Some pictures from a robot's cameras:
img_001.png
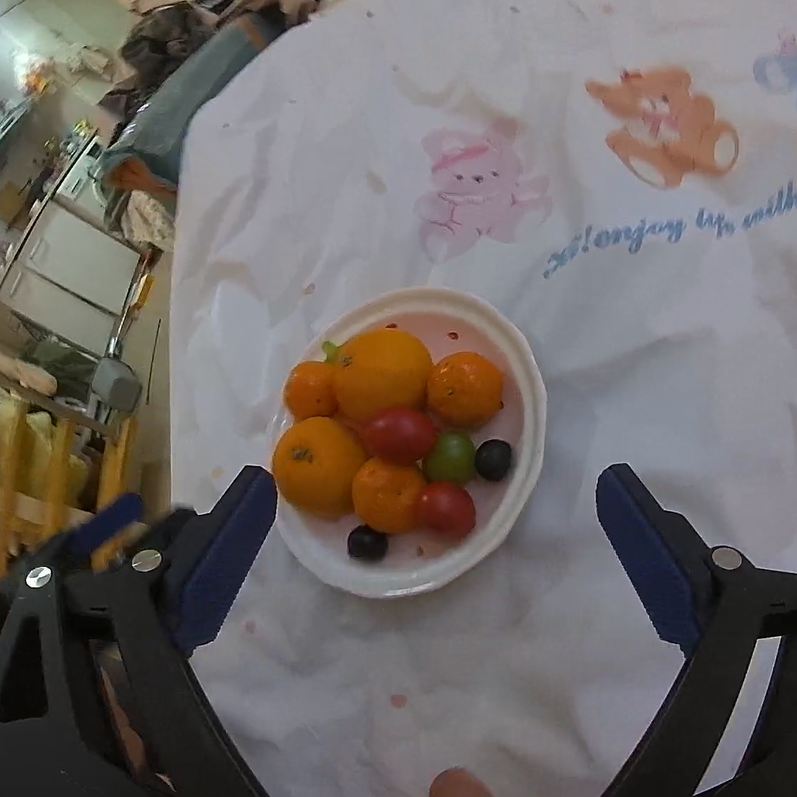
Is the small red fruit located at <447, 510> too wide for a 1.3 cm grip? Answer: Yes.
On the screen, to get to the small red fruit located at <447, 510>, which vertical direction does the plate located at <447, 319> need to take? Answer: Down.
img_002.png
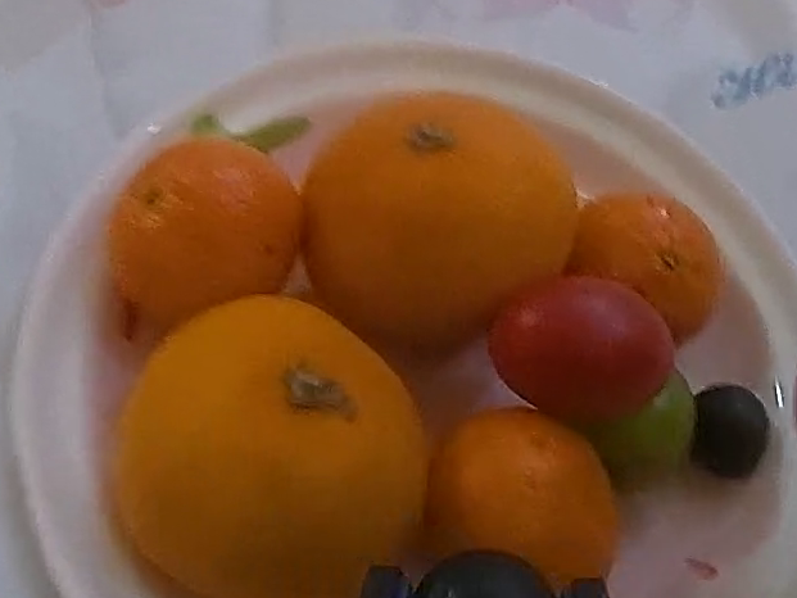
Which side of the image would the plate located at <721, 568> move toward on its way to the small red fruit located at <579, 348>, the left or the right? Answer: Left.
